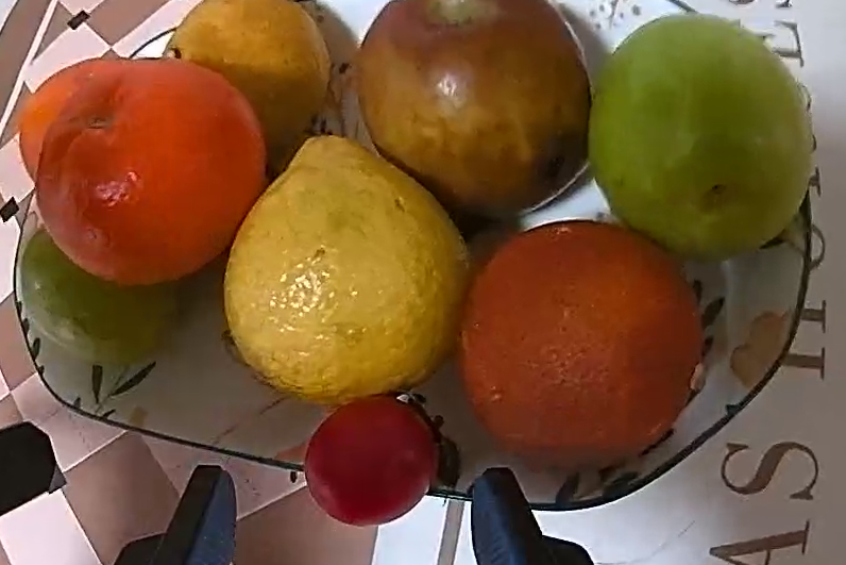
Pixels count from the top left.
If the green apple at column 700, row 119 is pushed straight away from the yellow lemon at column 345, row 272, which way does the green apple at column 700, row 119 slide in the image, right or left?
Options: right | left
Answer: right
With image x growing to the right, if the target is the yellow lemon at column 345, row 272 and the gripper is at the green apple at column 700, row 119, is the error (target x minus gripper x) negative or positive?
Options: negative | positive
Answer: negative
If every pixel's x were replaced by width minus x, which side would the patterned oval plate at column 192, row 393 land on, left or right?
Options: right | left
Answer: right
